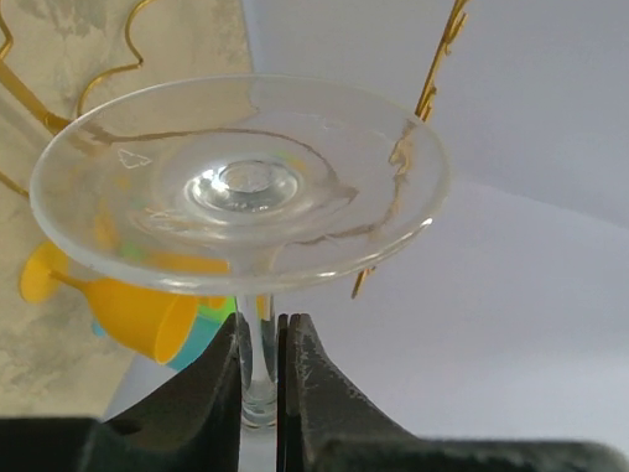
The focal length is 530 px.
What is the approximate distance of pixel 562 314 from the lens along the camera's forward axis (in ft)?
3.13

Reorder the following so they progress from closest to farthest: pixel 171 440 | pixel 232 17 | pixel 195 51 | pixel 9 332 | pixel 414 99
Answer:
pixel 171 440
pixel 9 332
pixel 195 51
pixel 232 17
pixel 414 99

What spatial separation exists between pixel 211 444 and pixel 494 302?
957 mm

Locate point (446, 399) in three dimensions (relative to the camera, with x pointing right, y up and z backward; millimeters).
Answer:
(220, -274, -895)

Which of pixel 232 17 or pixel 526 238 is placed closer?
pixel 232 17

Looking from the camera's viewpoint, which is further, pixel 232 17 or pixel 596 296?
pixel 596 296

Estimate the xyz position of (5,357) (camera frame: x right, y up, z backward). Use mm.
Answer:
(-330, -130, -557)

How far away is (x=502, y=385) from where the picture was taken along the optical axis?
0.90 meters

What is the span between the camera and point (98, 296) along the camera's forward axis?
0.53 metres

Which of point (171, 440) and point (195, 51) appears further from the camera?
point (195, 51)

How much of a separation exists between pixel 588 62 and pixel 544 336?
46.6cm

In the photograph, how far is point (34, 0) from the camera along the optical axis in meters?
0.44

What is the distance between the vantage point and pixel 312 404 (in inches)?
3.36

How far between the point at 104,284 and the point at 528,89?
0.65 meters

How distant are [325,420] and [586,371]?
3.200ft

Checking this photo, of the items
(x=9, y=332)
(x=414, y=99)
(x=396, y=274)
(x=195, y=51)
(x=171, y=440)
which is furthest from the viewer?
(x=396, y=274)

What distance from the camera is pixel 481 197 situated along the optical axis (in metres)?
1.06

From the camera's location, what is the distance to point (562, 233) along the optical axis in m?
1.02

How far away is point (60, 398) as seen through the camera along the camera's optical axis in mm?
693

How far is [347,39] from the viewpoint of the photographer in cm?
84.1

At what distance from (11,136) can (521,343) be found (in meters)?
0.83

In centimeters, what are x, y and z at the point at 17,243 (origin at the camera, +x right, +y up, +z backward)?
(-29.4, -0.7, -51.7)

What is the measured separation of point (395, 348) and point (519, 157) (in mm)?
404
